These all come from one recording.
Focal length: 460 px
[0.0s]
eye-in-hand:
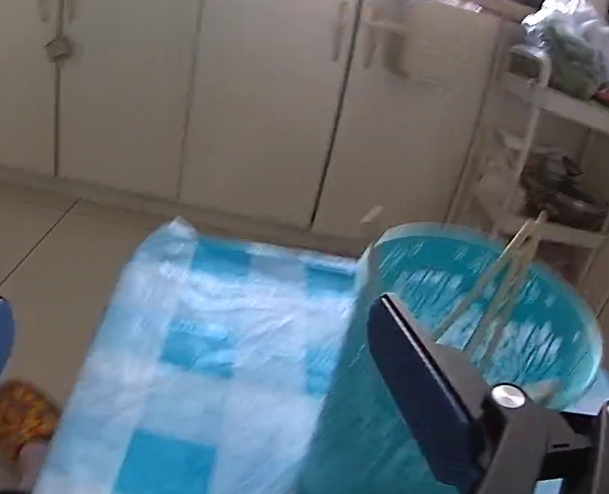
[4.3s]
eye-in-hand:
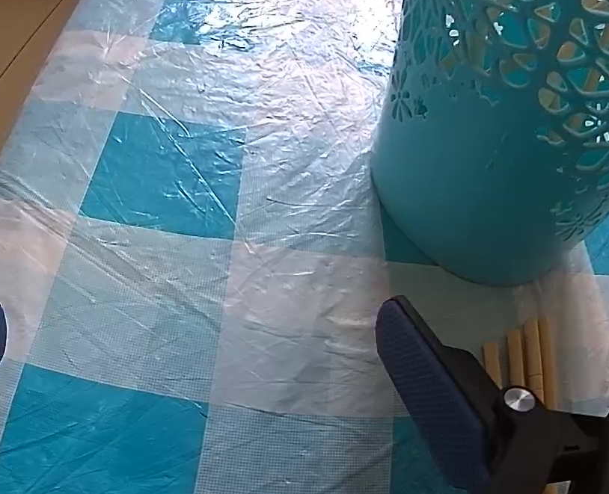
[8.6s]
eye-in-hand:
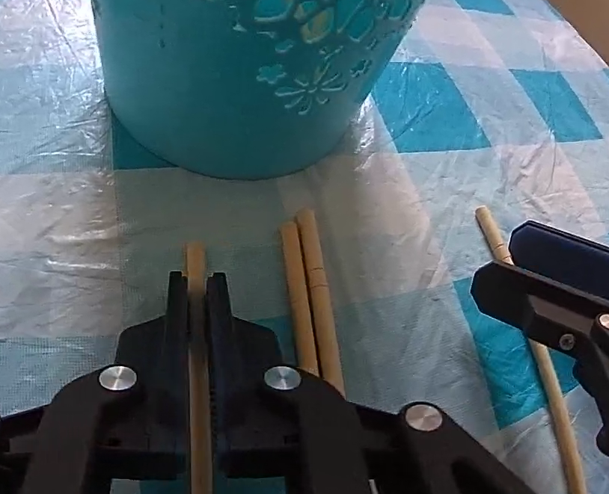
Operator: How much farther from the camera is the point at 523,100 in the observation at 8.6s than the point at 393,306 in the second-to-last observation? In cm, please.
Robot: 12 centimeters
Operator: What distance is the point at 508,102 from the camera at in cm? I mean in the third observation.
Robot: roughly 22 centimeters
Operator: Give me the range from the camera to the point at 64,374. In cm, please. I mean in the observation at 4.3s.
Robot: roughly 12 centimeters
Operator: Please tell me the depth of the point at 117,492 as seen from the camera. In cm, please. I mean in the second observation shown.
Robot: roughly 10 centimeters
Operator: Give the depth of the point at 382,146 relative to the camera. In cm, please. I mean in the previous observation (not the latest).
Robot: roughly 17 centimeters
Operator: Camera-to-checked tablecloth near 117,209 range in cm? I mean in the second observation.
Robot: roughly 15 centimeters
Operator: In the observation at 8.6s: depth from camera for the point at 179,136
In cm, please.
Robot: roughly 13 centimeters
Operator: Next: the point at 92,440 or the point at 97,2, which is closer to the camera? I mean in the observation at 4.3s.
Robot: the point at 92,440
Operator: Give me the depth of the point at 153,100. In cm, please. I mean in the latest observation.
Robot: roughly 12 centimeters
